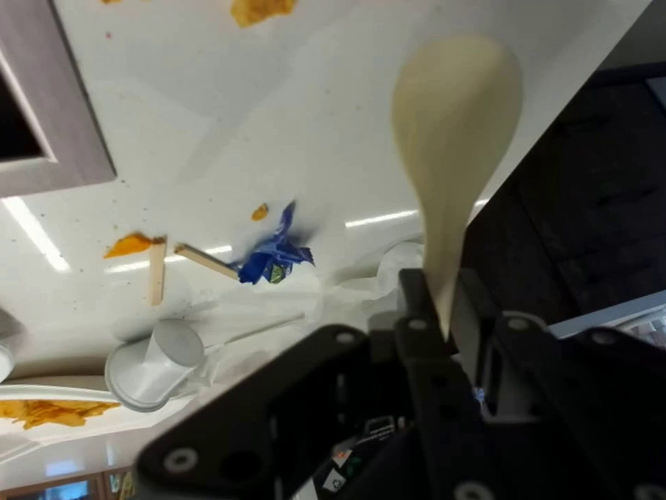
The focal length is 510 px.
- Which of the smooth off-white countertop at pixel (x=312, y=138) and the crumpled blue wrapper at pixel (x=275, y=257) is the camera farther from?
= crumpled blue wrapper
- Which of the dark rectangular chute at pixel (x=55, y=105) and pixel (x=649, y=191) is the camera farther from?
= pixel (x=649, y=191)
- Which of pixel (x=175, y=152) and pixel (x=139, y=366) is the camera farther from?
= pixel (x=139, y=366)
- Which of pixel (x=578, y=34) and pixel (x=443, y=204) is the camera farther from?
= pixel (x=578, y=34)
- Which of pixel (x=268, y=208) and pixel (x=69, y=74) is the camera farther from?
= pixel (x=268, y=208)
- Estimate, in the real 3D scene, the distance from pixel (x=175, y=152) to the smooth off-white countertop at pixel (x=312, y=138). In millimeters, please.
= 52
